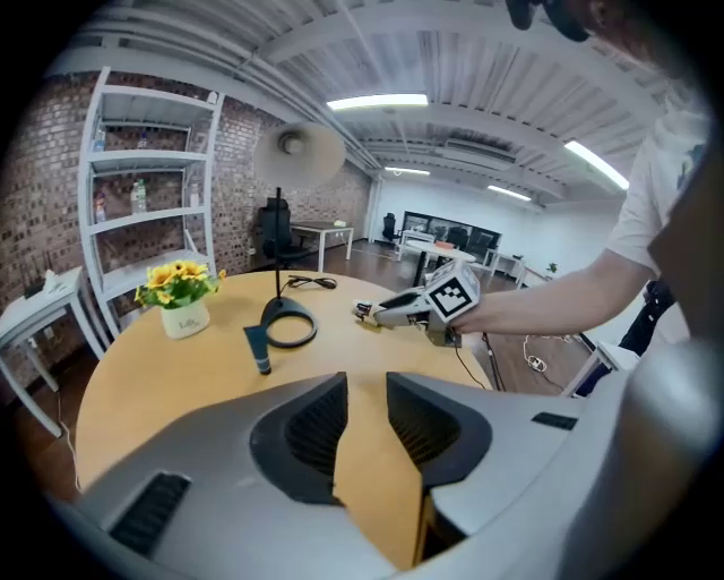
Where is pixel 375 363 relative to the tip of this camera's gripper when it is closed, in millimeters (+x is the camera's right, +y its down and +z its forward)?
(11, 121, 252)

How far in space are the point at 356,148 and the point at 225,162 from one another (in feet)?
10.089

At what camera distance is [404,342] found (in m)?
0.439

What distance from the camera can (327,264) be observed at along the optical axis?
3371 millimetres

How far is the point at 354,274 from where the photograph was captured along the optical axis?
3121mm

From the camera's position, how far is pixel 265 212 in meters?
1.950

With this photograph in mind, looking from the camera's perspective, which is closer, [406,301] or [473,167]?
[406,301]

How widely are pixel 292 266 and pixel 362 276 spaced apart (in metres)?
1.276

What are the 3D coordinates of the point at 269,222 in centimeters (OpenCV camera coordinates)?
(-128.7, -83.5, 202.8)

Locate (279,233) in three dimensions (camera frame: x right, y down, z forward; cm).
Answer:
(-121.0, -71.8, 219.3)

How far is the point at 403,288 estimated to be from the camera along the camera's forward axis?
2890 mm

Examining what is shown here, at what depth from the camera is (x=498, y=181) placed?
3.998 m

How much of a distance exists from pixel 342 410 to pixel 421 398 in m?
0.055

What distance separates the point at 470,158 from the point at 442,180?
2.105 m

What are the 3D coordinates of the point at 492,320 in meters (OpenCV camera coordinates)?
(0.218, 0.060, 0.253)

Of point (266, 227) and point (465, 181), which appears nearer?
point (266, 227)

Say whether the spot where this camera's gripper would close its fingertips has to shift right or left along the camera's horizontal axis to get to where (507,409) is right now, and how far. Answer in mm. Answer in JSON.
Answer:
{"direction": "right", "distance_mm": 48}

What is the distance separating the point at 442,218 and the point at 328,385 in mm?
6143

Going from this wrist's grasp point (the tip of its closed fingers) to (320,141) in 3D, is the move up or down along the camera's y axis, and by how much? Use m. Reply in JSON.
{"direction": "up", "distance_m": 0.308}

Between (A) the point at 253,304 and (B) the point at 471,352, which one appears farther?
(A) the point at 253,304

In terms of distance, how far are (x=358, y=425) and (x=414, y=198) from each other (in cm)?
625.1

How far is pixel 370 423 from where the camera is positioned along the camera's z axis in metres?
0.237

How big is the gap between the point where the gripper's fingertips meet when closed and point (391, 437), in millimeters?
220

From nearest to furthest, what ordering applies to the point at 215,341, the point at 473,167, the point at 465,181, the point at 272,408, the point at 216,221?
the point at 272,408, the point at 215,341, the point at 216,221, the point at 473,167, the point at 465,181

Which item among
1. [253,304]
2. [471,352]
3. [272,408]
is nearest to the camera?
[272,408]

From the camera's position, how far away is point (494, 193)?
14.226 feet

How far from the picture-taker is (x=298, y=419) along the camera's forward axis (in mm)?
59
